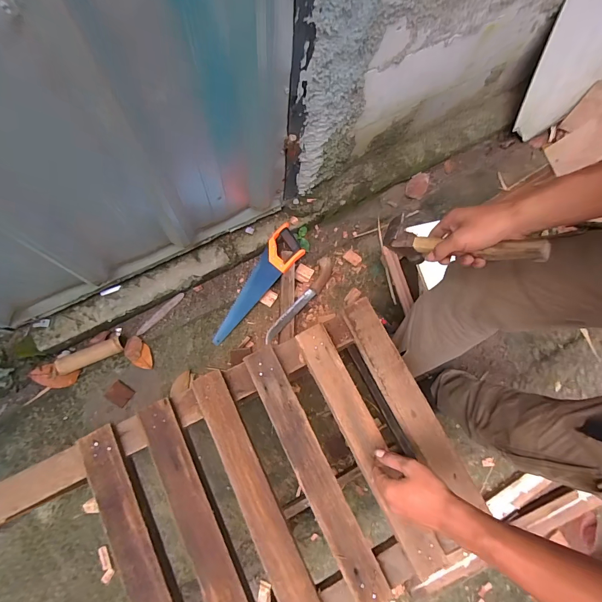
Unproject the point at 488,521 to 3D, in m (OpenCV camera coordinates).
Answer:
(0.215, 0.252, 0.391)

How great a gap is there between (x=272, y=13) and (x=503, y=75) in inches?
37.69

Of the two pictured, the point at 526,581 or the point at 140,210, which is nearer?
the point at 526,581

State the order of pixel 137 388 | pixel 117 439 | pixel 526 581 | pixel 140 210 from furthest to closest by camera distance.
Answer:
pixel 137 388
pixel 140 210
pixel 117 439
pixel 526 581

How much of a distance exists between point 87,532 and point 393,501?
0.91 meters

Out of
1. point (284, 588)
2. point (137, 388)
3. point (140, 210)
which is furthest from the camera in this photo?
point (137, 388)

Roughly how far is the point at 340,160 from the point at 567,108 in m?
0.96

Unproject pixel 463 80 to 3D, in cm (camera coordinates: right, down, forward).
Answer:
(50.2, -68.1, 105.4)

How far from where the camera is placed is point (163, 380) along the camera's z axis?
101.9cm

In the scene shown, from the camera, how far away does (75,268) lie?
32.70 inches

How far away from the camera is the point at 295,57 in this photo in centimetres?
65.2

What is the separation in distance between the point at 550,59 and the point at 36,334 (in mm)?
1803

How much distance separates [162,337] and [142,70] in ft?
2.44

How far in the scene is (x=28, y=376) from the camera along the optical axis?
3.342ft

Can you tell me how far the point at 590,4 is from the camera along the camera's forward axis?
101.2cm

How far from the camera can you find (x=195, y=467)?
1.957 feet

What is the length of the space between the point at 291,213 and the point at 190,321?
0.48 metres

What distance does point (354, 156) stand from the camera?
1.11 metres

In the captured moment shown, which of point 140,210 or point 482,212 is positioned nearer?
point 482,212

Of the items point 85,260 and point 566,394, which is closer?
point 85,260

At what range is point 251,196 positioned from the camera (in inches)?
39.56

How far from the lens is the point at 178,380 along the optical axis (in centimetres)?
102.5

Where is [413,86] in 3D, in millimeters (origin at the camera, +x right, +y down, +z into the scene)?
(311, -593, 945)
